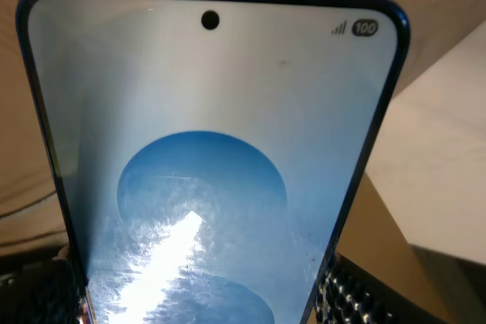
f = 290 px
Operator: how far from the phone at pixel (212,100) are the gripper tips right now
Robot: My estimate: 57 mm.
